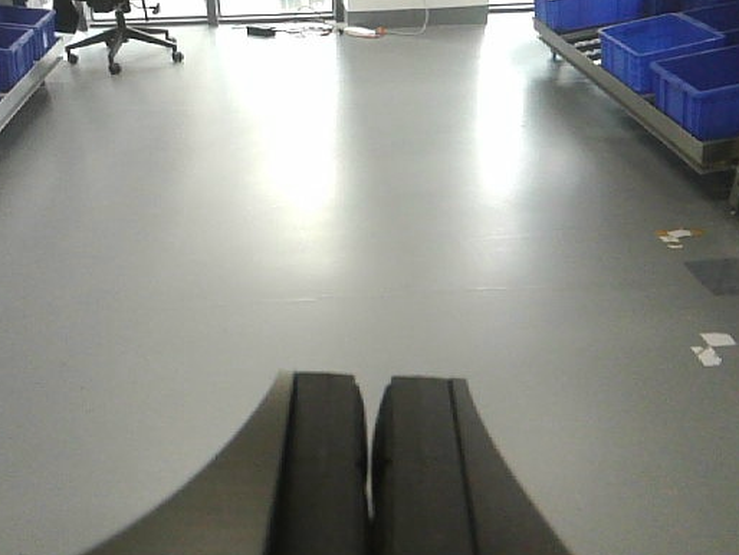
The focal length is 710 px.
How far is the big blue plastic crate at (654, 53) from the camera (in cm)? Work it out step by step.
Actual size ≈ 42.8 cm
Edges: (602, 65), (723, 38)
Apparent size = sqrt((723 - 602)^2 + (65 - 38)^2) = 124 px
Distance = focal length * actual size / apparent size = 710 * 42.8 / 124 = 245.1 cm
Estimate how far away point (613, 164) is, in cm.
254.7
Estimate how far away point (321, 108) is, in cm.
316.6
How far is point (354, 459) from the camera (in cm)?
9.8
